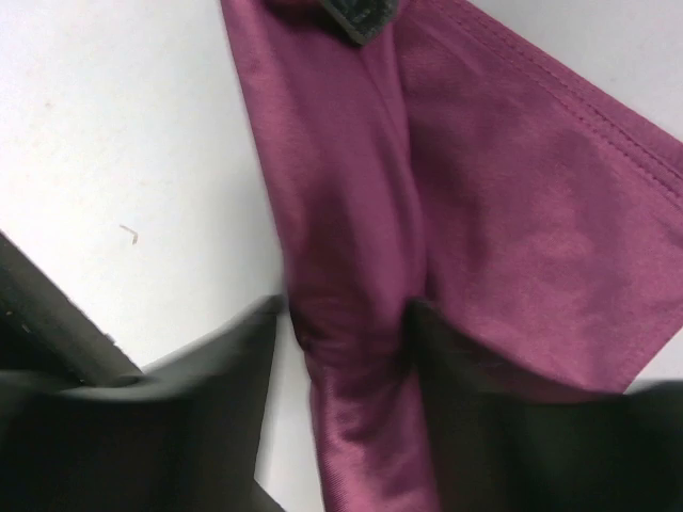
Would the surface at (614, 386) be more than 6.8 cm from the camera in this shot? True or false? True.
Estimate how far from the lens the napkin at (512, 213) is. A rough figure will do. 15 cm from the camera.
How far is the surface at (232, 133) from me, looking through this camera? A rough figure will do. Maybe 14 cm.
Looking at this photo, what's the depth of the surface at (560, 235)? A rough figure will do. Looks like 15 cm.
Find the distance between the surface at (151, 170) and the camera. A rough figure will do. It's 14 cm away.
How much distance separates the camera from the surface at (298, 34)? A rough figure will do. The camera is 12 cm from the surface at (298, 34).
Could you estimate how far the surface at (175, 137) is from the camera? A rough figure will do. Roughly 14 cm from the viewpoint.
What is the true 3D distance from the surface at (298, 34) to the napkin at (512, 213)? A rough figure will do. Just about 9 cm.
